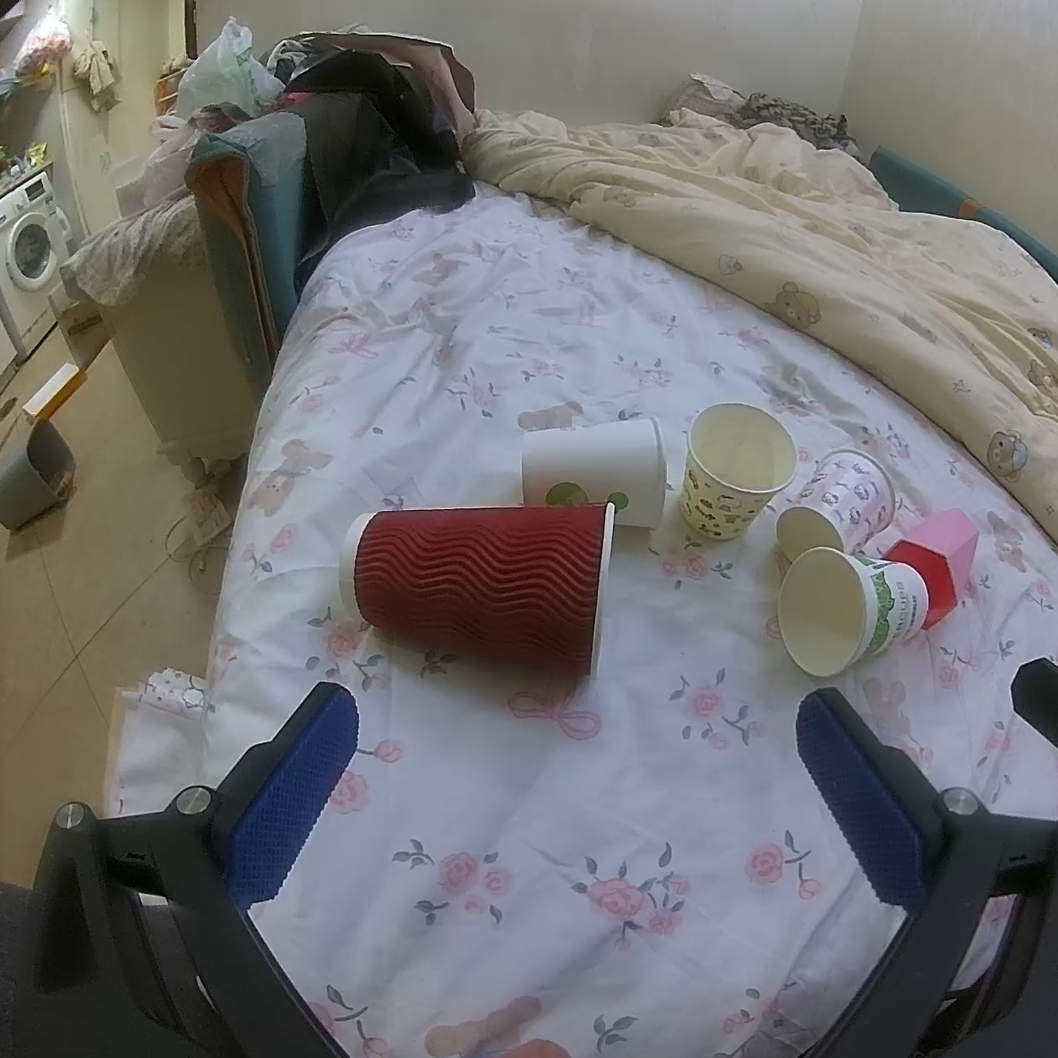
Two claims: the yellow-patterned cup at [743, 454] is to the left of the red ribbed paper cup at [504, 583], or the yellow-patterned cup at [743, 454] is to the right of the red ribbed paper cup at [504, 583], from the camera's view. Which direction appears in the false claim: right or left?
Left
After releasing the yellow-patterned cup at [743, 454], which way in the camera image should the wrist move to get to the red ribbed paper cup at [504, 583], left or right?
Left
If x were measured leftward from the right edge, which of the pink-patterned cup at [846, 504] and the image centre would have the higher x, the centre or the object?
The centre
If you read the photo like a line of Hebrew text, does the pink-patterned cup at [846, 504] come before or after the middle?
Before
